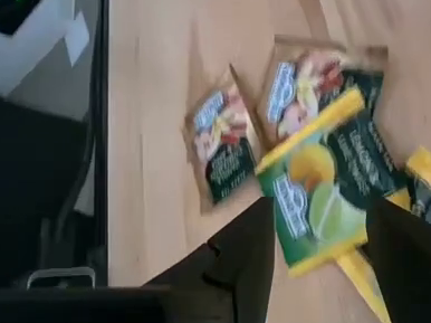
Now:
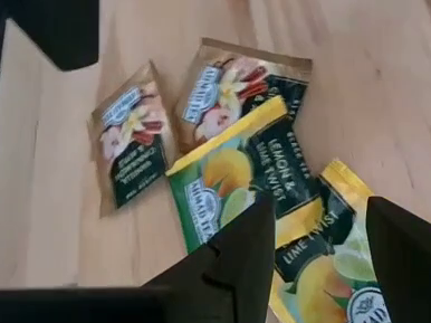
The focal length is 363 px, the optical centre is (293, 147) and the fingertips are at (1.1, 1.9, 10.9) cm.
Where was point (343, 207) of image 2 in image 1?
out of view
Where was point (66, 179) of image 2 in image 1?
[169, 180]
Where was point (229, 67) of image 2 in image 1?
[303, 63]
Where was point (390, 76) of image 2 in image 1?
out of view
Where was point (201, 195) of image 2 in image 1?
[288, 190]
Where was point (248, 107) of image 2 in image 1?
[325, 101]
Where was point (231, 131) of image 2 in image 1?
[311, 126]
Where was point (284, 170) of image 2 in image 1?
[366, 161]
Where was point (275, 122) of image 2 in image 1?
[353, 114]
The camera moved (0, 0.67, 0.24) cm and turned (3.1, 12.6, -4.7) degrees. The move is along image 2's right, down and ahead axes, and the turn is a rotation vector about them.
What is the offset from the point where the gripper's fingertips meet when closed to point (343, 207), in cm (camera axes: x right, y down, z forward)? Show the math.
Match in image 1: out of view, so can't triangulate
Estimated depth: about 15.3 cm
Right of the camera = (x - centre x) * depth / focal length = (343 - 293) * 15.3 / 363 = 2.1 cm
Down from the camera = (y - centre y) * depth / focal length = (207 - 147) * 15.3 / 363 = 2.5 cm
From the fingertips = (right, down, depth) - fingertips = (2.1, 2.5, 15.3) - (1.1, 1.9, 10.9) = (1.0, 0.6, 4.4) cm
Between the fingers? no
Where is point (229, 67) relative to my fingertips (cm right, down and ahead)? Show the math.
Match in image 1: (303, 63)
Lens distortion: small
Without the rotation = (303, 63) rotated by (-3.1, -12.6, 4.7) degrees = (229, 80)
Shift in y = 80 - 67 = 13 px
Pixels from centre = 80 - 147 = -67 px
Depth = (focal length * move down - pixels from centre * move ahead) / shift = (363 * 0.67 - (-67) * 0.24) / 13 = (243.21 - (-16.08)) / 13 = 259.29 / 13 = 19.9 cm
Right of the camera = (x - centre x) * depth / focal length = (229 - 293) * 19.9 / 363 = -3.5 cm
Down from the camera = (y - centre y) * depth / focal length = (67 - 147) * 19.9 / 363 = -4.4 cm
From the fingertips = (right, down, depth) - fingertips = (-3.5, -4.4, 19.9) - (1.1, 1.9, 10.9) = (-4.6, -6.3, 9.0) cm
Between the fingers? no
